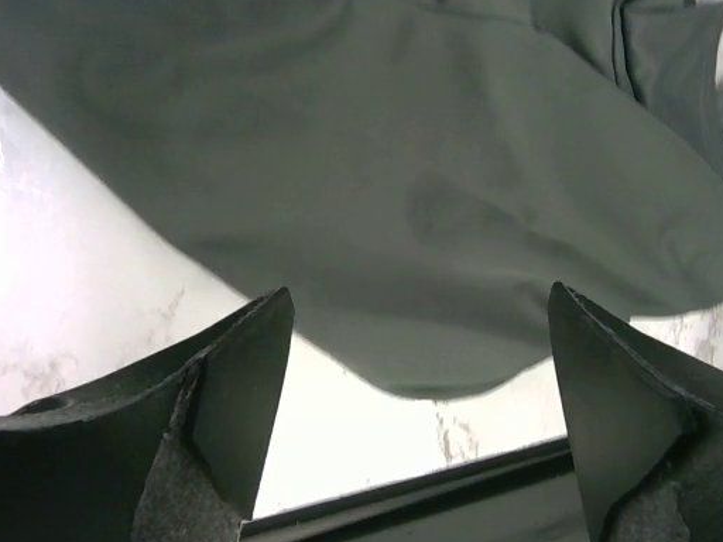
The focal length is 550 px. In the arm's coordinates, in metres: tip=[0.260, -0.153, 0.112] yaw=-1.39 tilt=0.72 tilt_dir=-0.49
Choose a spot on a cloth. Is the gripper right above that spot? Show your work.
Cloth: at (413, 110)
Going straight down, the gripper lands at: (305, 211)
Error right in the picture ≈ 0.049 m
Error up in the picture ≈ 0.039 m
Picture right, in the arm's axes = (cos(yaw), sin(yaw)) = (cos(-1.39), sin(-1.39)) = (0.180, -0.984)
Picture up, in the arm's axes = (-sin(yaw), cos(yaw)) = (0.984, 0.180)
Move = error right × picture right + error up × picture up = 0.049 × (0.180, -0.984) + 0.039 × (0.984, 0.180) = (0.047, -0.041) m
Target = tip + move = (0.260, -0.153) + (0.047, -0.041) = (0.307, -0.194) m
Distance to move = √(0.047² + (-0.041)²) = 0.062 m
Lined up (within 0.02 m)? 0.062 ≥ 0.02, so no
